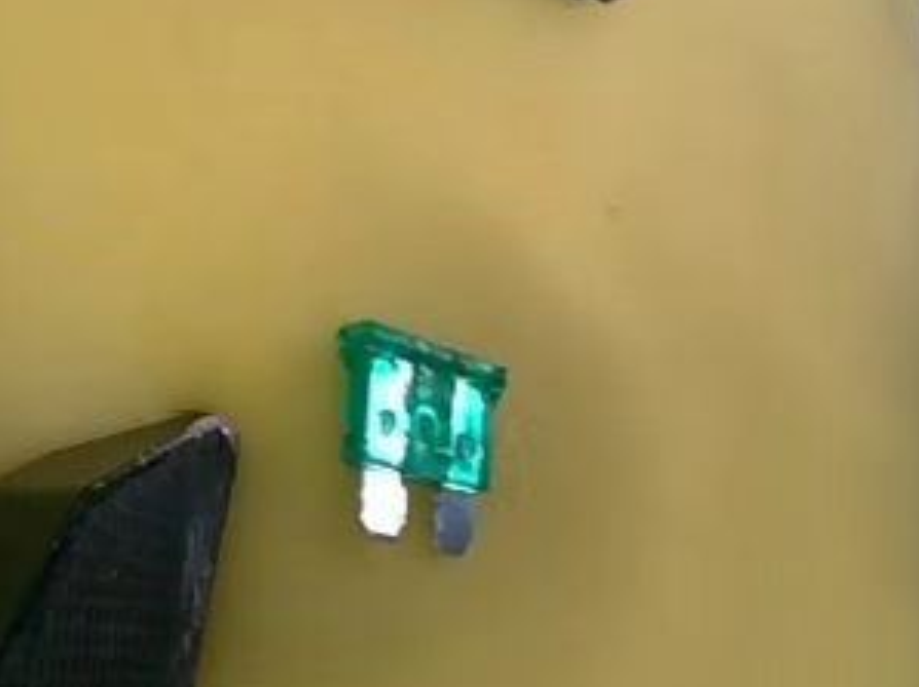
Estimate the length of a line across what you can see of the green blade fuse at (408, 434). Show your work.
Physical size: about 1.7 cm
Opposite edges: (390, 536), (425, 342)
Apparent size = sqrt((425 - 390)^2 + (536 - 342)^2) = 197 px
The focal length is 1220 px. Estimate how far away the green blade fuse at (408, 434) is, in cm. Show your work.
Depth = focal length * physical size / apparent size = 1220 * 1.7 / 197 = 10.5 cm
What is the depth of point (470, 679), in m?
0.105
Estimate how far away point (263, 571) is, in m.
0.094
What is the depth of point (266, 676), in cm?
9.1
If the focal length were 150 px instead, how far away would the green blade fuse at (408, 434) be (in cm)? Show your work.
Depth = focal length * physical size / apparent size = 150 * 1.7 / 197 = 1.3 cm
